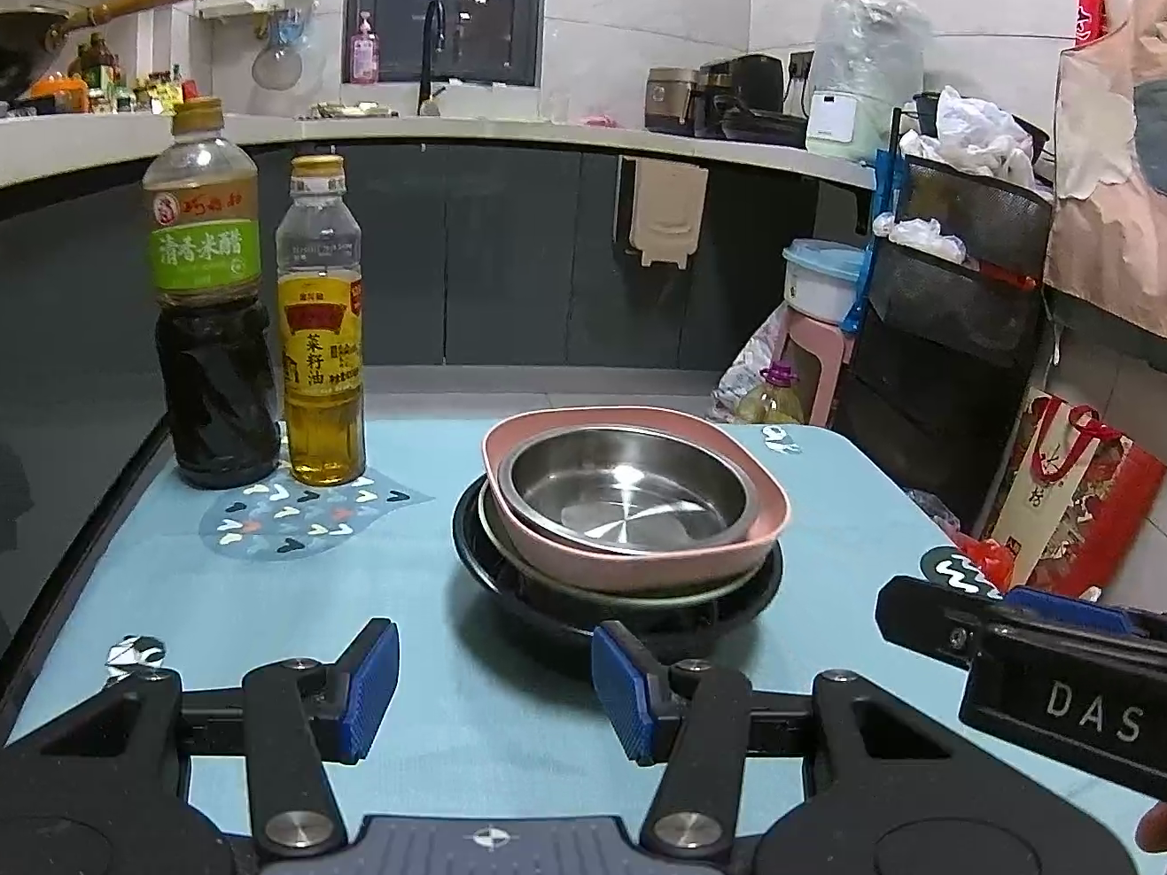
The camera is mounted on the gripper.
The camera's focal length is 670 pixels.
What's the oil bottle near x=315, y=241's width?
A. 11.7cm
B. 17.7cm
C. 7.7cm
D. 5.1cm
D
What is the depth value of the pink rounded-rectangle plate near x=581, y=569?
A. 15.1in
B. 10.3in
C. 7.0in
B
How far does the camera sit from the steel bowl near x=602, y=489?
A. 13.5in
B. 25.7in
A
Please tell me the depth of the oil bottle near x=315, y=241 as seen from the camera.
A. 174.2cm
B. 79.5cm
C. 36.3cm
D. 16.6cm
C
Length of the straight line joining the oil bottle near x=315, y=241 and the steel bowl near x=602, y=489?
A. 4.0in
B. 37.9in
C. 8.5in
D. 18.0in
C
